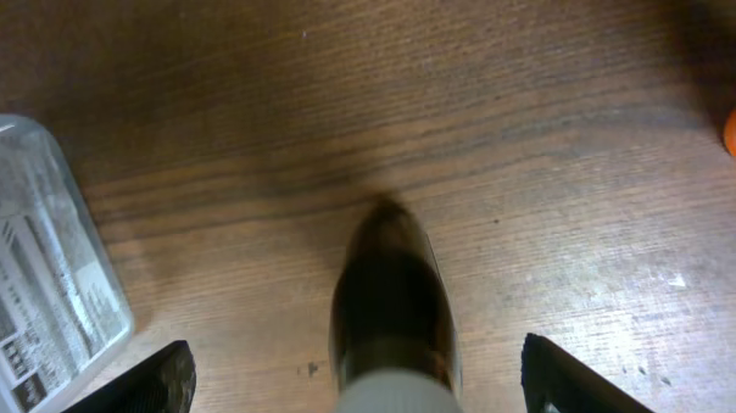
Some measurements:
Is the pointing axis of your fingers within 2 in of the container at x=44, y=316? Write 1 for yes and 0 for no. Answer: 0
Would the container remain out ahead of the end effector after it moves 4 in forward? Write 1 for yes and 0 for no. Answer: 0
